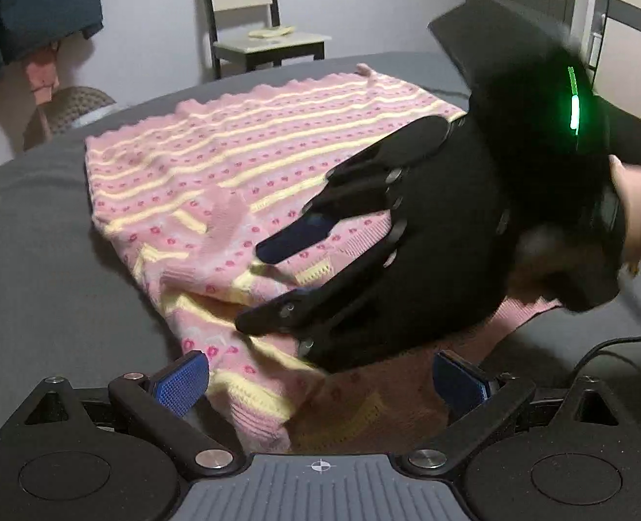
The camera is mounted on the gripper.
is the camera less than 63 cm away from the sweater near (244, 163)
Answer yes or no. Yes
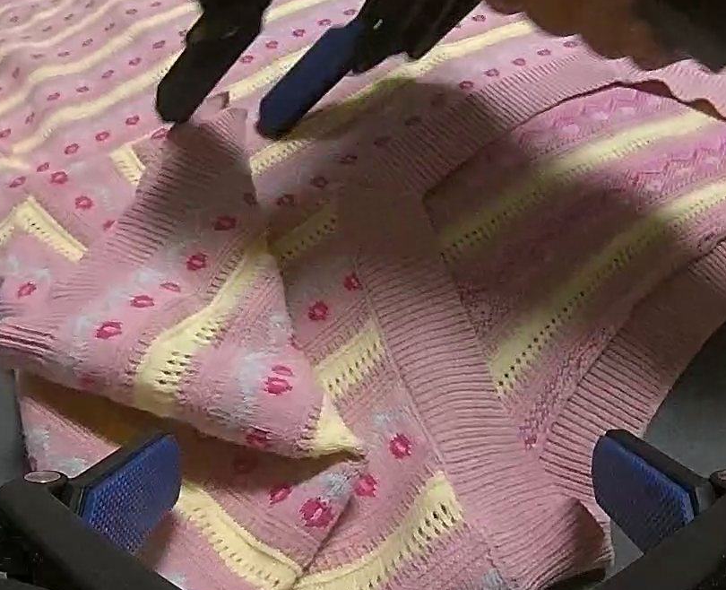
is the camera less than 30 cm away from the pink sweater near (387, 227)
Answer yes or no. Yes
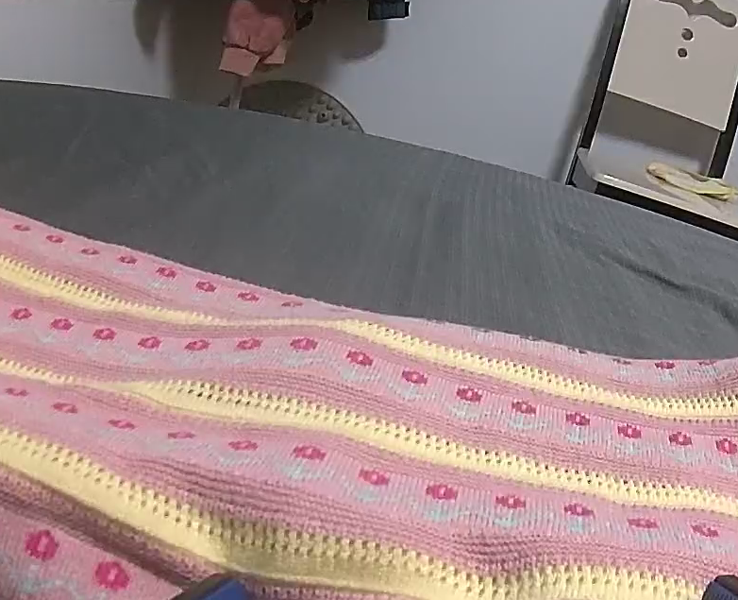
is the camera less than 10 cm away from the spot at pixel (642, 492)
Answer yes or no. No
